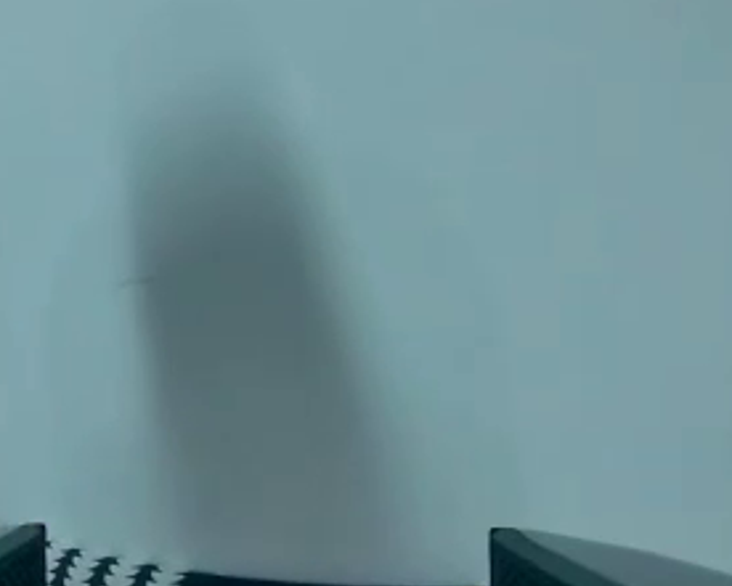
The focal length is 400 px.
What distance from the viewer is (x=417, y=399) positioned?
384mm

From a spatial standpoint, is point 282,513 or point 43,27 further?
point 43,27

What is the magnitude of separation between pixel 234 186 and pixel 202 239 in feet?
0.220

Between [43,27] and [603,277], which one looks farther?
[43,27]

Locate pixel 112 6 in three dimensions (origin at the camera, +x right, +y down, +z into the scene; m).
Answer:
(-0.330, -0.426, 0.440)

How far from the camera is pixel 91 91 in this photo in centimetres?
43.2

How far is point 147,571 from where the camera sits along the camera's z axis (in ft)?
1.215

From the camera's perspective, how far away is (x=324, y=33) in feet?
1.359

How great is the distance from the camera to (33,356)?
0.414 meters

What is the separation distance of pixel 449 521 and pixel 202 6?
65.8 centimetres

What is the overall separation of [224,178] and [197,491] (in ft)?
1.165

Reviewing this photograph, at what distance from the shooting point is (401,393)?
385mm

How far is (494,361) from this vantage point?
1.253 ft

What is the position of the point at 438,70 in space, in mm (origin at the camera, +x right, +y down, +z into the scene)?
(82, -229, 403)

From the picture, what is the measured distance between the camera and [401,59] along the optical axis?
407mm

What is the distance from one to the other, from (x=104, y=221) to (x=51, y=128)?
188 mm

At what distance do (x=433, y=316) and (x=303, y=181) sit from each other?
18.6cm

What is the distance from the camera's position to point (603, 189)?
386mm

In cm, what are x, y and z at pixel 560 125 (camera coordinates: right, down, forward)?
(19.8, -16.6, 39.3)

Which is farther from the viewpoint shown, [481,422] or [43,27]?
[43,27]

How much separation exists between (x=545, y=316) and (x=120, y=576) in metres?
0.566
